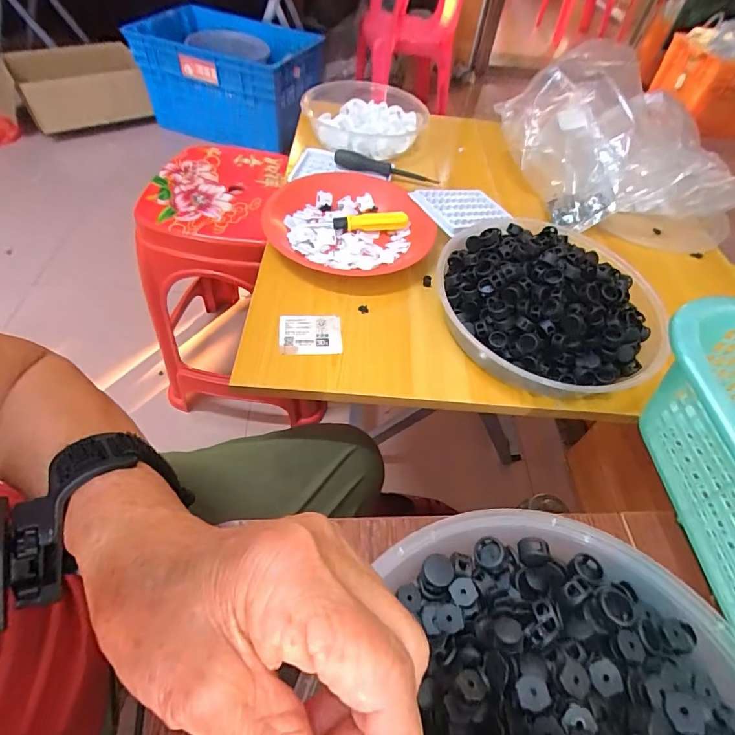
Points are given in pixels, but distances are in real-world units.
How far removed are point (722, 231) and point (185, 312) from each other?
39.81 inches

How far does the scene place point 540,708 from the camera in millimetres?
181

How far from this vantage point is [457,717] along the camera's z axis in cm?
18.8

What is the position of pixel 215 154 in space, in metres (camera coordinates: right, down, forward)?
(-0.247, -0.344, 0.683)

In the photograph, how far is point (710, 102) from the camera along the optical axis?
1990mm

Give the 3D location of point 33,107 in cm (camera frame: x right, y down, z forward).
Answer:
(-107.7, -83.7, 136.0)

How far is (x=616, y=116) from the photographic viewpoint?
594mm

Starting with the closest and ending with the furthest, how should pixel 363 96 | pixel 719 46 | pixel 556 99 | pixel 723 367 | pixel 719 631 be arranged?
pixel 719 631
pixel 723 367
pixel 556 99
pixel 363 96
pixel 719 46

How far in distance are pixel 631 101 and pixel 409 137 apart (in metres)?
0.305

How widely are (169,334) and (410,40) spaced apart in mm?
1744

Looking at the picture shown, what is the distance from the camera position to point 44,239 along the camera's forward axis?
65.64 inches

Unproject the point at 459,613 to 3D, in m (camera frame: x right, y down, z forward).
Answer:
(0.047, 0.126, 0.216)

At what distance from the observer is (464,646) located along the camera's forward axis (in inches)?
8.17

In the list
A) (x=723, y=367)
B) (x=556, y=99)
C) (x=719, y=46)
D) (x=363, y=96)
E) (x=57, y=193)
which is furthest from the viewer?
(x=719, y=46)

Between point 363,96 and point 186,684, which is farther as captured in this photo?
point 363,96

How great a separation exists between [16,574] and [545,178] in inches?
26.56

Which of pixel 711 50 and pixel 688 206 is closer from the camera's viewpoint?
pixel 688 206

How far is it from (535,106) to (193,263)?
0.535 m

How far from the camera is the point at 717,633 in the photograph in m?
0.213

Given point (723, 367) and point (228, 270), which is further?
point (228, 270)

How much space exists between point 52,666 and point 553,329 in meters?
0.429

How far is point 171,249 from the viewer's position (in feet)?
1.970

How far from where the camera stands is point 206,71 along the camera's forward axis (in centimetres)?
128.7
